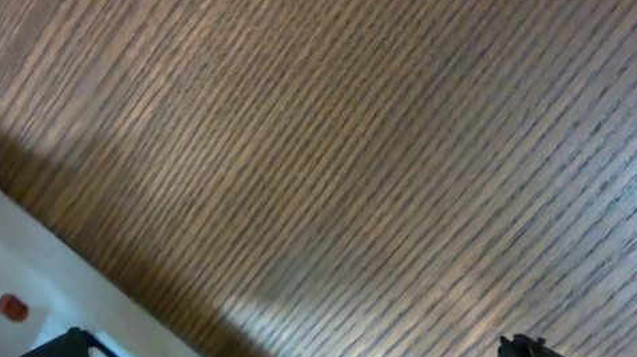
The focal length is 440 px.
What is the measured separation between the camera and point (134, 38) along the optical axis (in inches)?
4.35

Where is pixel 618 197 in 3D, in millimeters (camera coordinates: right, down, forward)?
(70, 4, 103)

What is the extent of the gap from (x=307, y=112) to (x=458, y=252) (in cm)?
5.1

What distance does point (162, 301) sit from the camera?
0.383ft

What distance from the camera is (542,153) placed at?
10.4 cm

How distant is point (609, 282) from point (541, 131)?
4.0 centimetres

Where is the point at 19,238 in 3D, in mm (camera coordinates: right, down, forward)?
(-74, 15, 103)

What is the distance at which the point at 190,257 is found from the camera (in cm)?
11.5

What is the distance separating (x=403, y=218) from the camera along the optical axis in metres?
0.108

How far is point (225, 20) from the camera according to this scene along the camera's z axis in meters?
0.108

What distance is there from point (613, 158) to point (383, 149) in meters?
0.052

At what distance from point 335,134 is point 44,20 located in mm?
82

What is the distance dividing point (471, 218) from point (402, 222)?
17 mm

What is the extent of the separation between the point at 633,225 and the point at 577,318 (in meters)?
0.026

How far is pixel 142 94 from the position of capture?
0.112 m

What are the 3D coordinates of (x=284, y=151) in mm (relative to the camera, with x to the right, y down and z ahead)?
(-9, -7, 109)

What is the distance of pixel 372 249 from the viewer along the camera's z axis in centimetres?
11.0

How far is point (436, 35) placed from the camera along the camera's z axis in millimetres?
103
